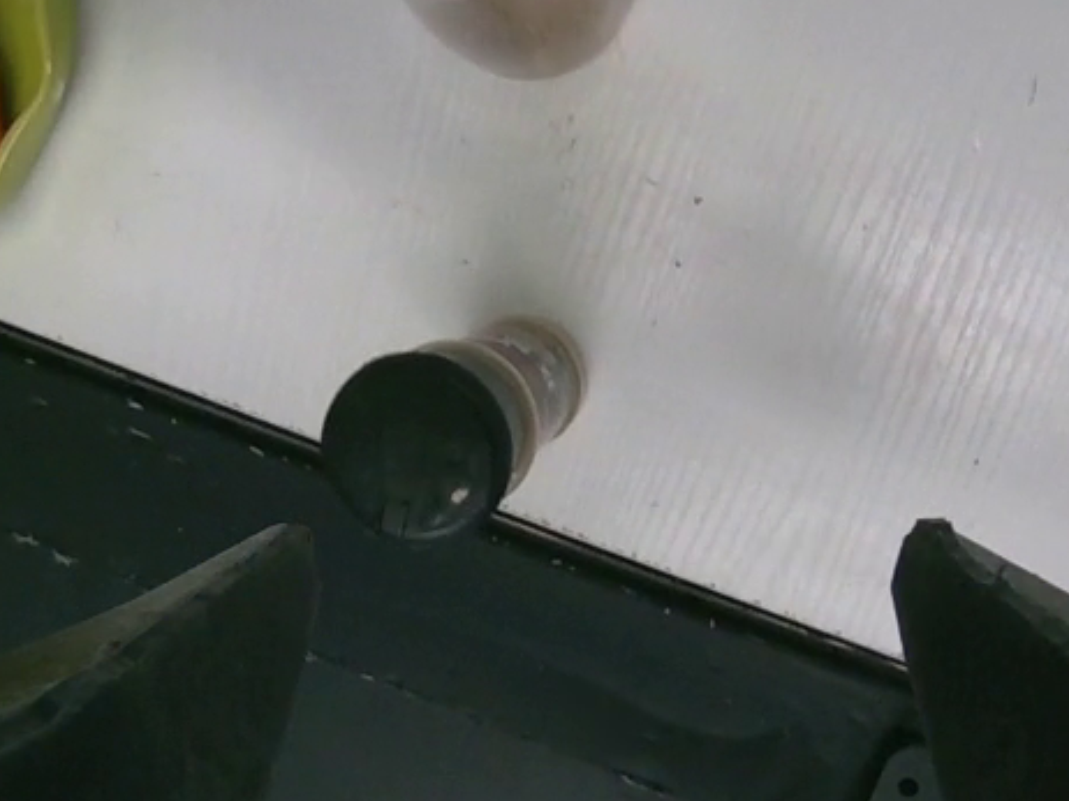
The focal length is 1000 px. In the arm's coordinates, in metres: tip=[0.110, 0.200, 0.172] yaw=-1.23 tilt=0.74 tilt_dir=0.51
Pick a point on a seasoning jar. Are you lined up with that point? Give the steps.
Seasoning jar: at (445, 415)
Where the gripper would land, going straight down: (692, 405)
Offset right in the image ≈ -0.042 m
Offset up in the image ≈ 0.012 m
Image right, in the arm's axes = (cos(yaw), sin(yaw)) = (cos(-1.23), sin(-1.23)) = (0.334, -0.942)
Image up, in the arm's axes = (-sin(yaw), cos(yaw)) = (0.942, 0.334)
Move = offset right × image right + offset up × image up = -0.042 × (0.334, -0.942) + 0.012 × (0.942, 0.334) = (-0.003, 0.044) m
New position = tip + move = (0.110, 0.200) + (-0.003, 0.044) = (0.107, 0.244) m
Length of the move = √((-0.003)² + 0.044²) = 0.044 m
Lined up (within 0.02 m)? 0.044 ≥ 0.02, so no
